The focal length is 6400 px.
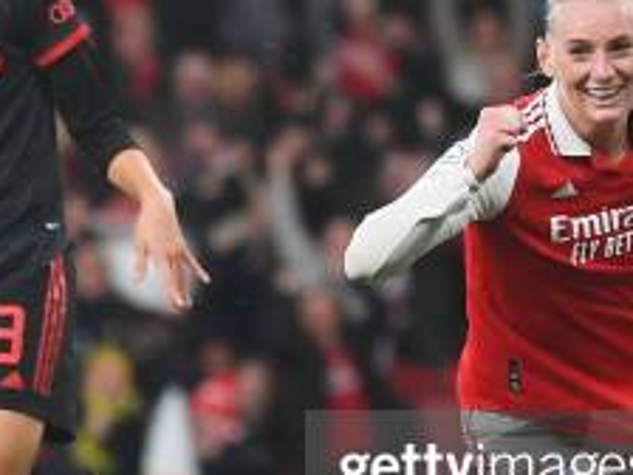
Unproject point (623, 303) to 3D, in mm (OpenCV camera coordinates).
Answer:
(678, 147, 14186)

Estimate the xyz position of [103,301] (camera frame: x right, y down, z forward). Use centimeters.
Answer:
(-102, 31, 3073)

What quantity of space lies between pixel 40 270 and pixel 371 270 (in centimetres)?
226

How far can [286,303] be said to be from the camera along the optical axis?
102ft

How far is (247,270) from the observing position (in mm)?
31471

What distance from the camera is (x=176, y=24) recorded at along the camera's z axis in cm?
3501

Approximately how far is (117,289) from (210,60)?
340cm

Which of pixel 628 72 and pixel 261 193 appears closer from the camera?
pixel 628 72

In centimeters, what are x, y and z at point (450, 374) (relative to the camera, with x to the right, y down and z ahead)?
(64, 66, 3076)

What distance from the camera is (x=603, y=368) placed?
14.2m

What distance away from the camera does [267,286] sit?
103ft

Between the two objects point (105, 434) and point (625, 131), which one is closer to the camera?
point (625, 131)

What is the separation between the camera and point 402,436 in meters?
23.6

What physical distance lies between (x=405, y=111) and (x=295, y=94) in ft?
2.48

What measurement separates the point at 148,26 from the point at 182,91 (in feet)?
3.37

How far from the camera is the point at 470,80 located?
1325 inches

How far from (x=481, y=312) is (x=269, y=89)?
19.4 meters

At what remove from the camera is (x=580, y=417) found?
14228 millimetres

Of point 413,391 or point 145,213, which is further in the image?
point 413,391

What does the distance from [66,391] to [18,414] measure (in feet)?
0.96

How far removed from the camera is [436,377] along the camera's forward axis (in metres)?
30.5
